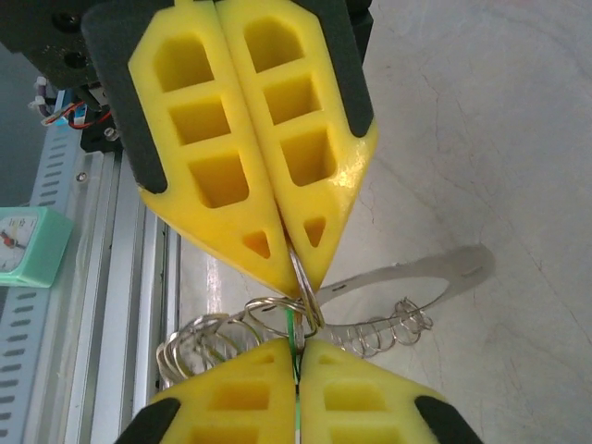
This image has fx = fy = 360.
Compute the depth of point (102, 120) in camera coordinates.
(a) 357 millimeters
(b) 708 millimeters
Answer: a
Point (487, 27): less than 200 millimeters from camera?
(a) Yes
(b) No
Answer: b
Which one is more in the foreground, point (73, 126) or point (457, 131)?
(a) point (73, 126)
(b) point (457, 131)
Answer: b
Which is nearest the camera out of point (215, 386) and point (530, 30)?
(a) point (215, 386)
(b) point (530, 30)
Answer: a
